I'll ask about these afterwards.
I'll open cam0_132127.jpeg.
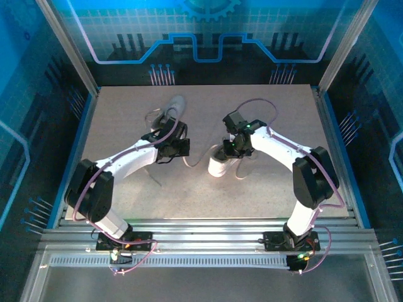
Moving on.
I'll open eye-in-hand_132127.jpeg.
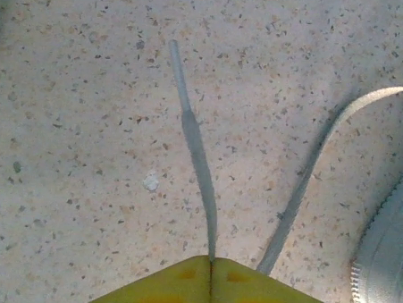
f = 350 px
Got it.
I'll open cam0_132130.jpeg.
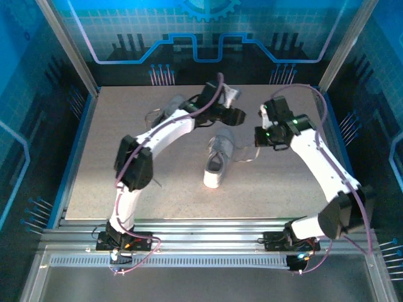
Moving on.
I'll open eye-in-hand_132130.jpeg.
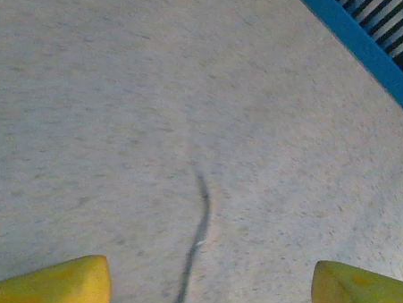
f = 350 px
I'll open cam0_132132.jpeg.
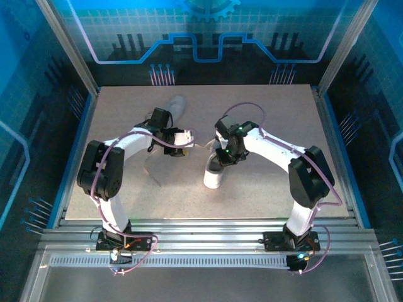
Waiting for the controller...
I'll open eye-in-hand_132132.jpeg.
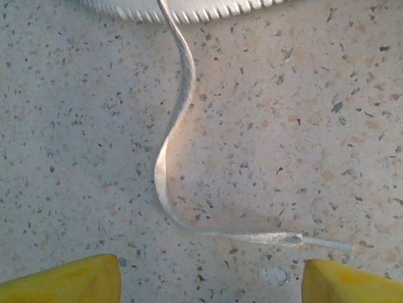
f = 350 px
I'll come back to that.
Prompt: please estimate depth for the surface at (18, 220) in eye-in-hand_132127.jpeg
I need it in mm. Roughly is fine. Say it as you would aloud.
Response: One hundred sixty-five millimetres

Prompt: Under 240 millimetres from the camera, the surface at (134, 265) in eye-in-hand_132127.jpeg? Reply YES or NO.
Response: YES

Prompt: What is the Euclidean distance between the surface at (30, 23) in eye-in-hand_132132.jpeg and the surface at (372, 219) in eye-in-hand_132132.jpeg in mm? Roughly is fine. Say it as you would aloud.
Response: Two hundred six millimetres

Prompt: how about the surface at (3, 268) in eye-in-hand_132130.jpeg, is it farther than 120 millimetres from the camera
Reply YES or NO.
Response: YES

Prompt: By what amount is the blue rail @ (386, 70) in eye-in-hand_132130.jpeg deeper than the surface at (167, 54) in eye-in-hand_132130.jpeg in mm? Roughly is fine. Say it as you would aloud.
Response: One hundred forty-seven millimetres

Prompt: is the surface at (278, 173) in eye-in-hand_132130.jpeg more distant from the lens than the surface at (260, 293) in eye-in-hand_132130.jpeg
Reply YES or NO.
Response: YES

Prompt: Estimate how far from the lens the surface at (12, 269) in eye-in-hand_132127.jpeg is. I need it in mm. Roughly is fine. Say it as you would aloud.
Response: One hundred sixty-three millimetres

